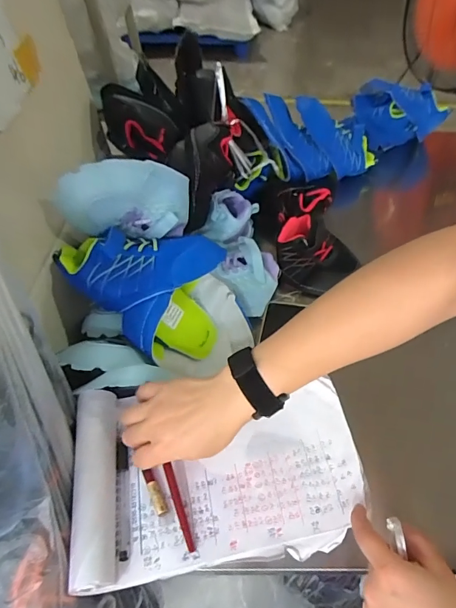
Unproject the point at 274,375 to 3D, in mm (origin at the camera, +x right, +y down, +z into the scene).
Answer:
(40, 61, 318)

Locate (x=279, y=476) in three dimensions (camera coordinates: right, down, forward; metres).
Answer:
(0.053, 0.177, 0.373)

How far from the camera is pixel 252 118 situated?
802mm

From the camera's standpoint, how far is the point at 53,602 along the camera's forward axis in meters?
0.29

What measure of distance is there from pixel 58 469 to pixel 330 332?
268mm

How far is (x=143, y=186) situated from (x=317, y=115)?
0.48 m

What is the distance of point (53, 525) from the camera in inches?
11.48

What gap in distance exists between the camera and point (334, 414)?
0.41m

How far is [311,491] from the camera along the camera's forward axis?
360mm

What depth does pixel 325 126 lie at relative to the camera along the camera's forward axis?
861 mm

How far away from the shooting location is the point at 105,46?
979 mm

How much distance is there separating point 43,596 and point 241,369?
0.23 metres

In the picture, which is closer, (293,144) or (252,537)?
(252,537)

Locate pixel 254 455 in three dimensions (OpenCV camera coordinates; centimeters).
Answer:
(2.9, 16.1, 39.2)

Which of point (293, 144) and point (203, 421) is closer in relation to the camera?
point (203, 421)

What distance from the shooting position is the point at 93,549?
1.074ft

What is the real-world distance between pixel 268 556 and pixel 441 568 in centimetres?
14.8

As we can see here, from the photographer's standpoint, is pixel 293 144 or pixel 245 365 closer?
pixel 245 365

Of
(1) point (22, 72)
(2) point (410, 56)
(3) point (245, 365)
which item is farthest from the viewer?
(2) point (410, 56)

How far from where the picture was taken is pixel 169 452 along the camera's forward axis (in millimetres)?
339

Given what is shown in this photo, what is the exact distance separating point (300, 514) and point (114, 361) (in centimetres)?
26.8

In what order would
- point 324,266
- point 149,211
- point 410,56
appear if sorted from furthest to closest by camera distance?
point 410,56, point 324,266, point 149,211

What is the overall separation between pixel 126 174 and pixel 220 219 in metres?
0.21
